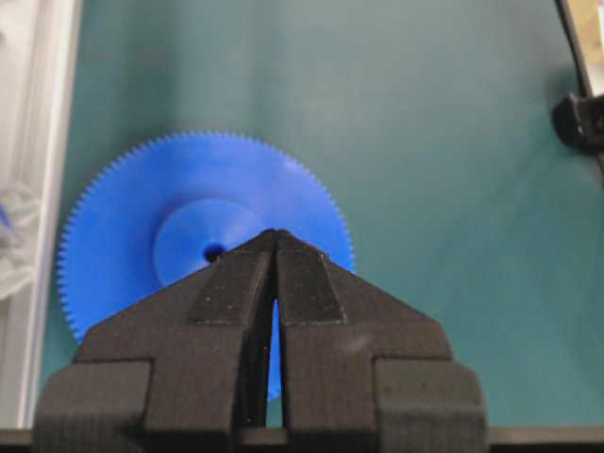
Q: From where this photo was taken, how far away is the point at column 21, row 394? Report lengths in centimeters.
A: around 25.9 centimeters
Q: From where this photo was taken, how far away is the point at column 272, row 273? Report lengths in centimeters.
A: around 13.7 centimeters
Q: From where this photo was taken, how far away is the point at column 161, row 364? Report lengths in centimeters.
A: around 9.0 centimeters
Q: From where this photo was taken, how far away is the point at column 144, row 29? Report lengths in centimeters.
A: around 35.6 centimeters
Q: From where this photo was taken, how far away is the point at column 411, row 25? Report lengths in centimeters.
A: around 40.4 centimeters
